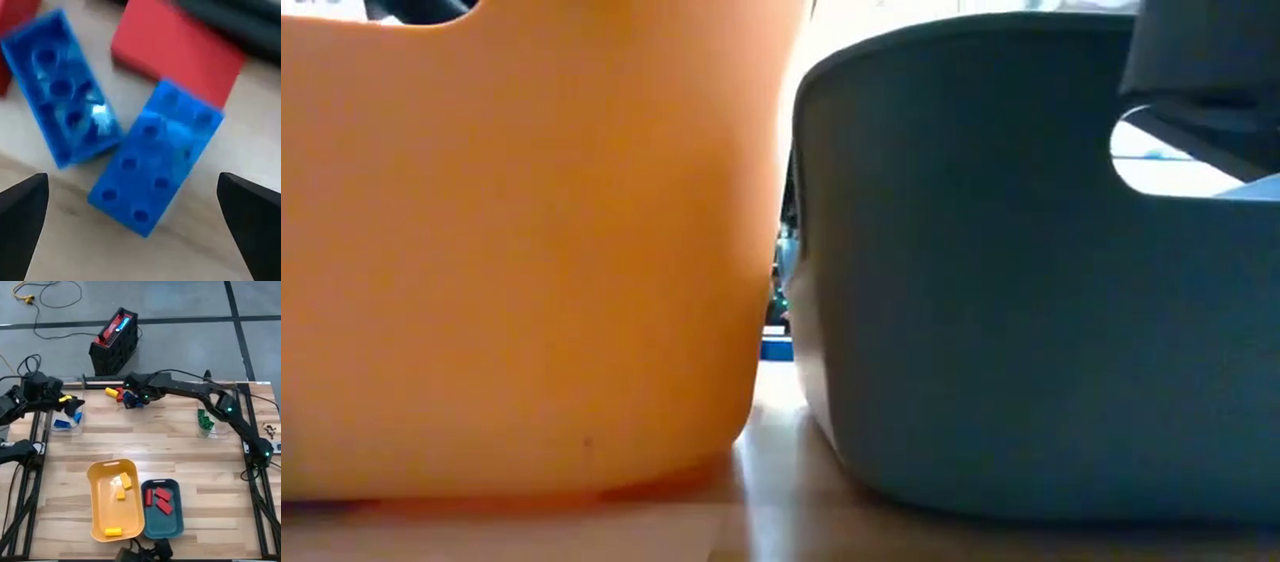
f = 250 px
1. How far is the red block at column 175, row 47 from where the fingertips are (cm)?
6.4
